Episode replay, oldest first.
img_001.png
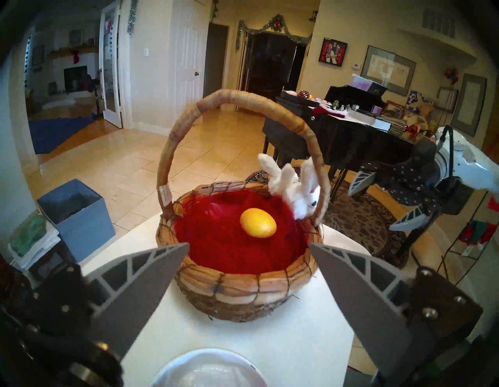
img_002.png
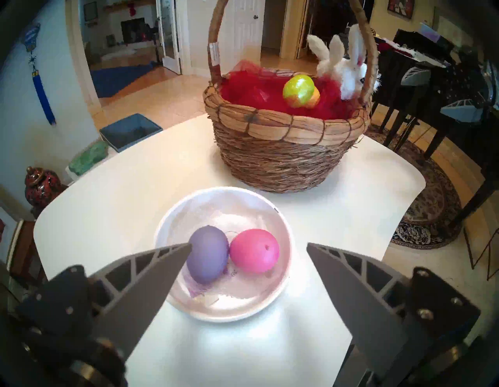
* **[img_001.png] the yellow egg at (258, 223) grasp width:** 2.1 inches
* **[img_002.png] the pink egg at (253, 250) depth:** 6.3 inches
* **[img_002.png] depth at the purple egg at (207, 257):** 6.6 inches
